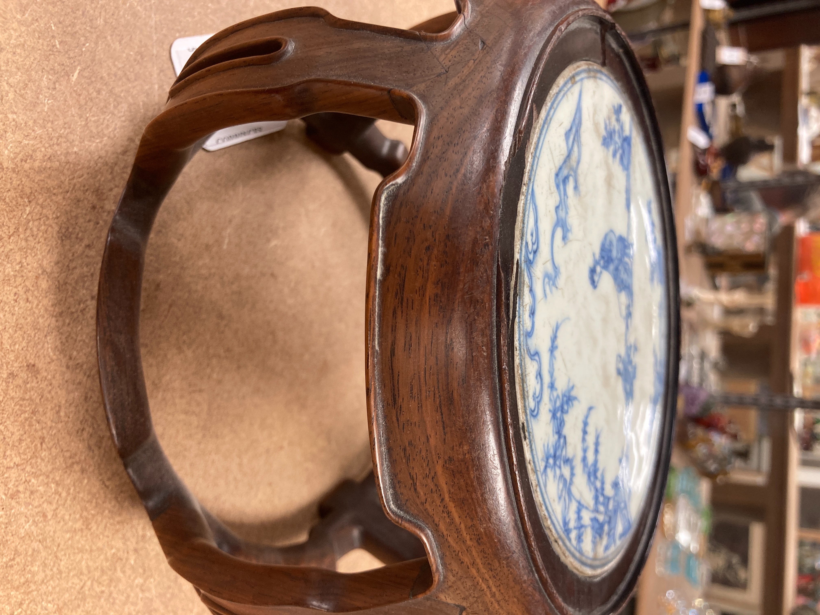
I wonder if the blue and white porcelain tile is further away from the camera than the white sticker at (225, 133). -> No
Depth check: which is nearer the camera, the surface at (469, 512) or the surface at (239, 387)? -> Out of the surface at (469, 512) and the surface at (239, 387), closest to the camera is the surface at (469, 512).
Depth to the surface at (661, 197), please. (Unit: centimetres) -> The distance between the lens and the surface at (661, 197) is 30.7 cm.
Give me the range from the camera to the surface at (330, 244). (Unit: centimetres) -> The surface at (330, 244) is at a depth of 35.6 cm.
